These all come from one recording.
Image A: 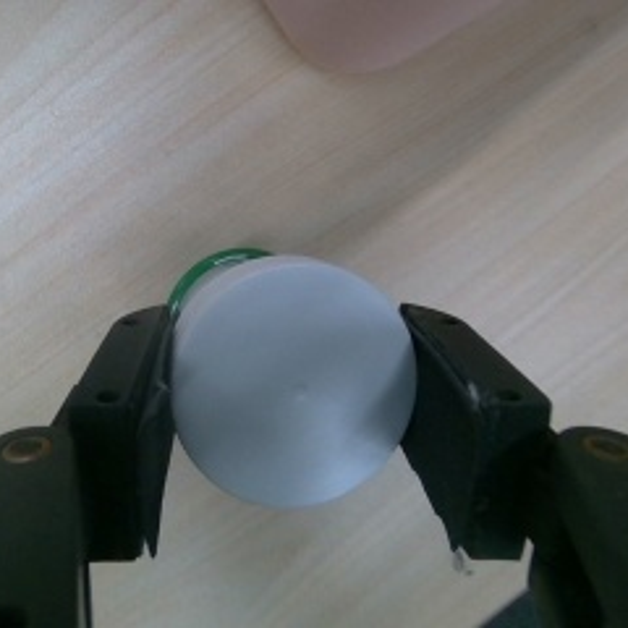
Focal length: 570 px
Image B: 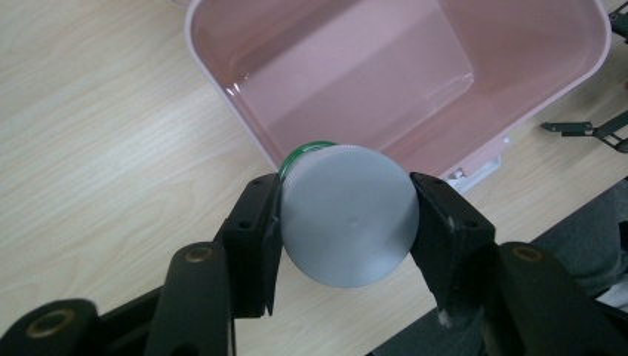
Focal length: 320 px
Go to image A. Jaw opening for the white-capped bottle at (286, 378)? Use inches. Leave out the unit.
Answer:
1.4
